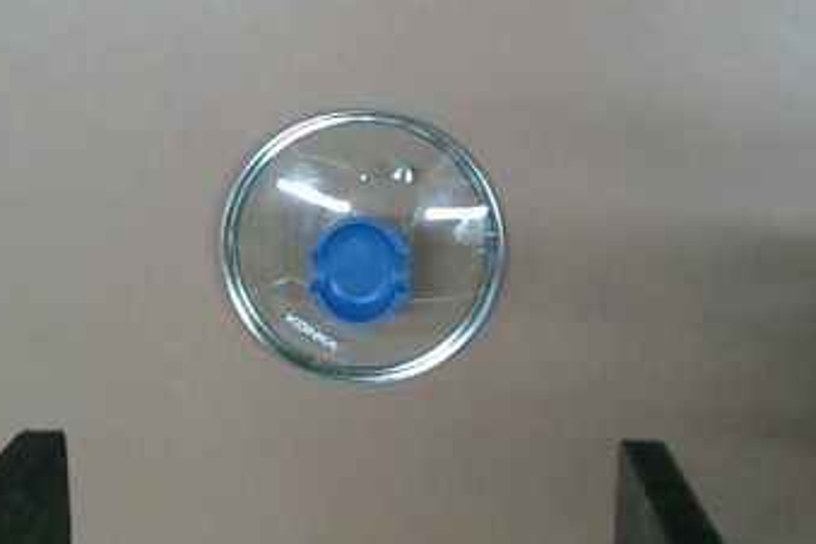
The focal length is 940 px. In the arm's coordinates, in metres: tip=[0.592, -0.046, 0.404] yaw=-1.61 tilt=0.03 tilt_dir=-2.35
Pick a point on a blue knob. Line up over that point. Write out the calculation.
Blue knob: pixel (359, 261)
Spot straight below the gripper: (373, 172)
Offset right in the image ≈ -0.007 m
Offset up in the image ≈ -0.041 m
Image right, in the arm's axes = (cos(yaw), sin(yaw)) = (cos(-1.61), sin(-1.61)) = (-0.039, -0.999)
Image up, in the arm's axes = (-sin(yaw), cos(yaw)) = (0.999, -0.039)
Move = offset right × image right + offset up × image up = -0.007 × (-0.039, -0.999) + (-0.041) × (0.999, -0.039) = (-0.041, 0.009) m
New position = tip + move = (0.592, -0.046) + (-0.041, 0.009) = (0.551, -0.037) m
Distance to move = √((-0.041)² + 0.009²) = 0.042 m
Already lined up (within 0.02 m)? 0.042 ≥ 0.02, so no
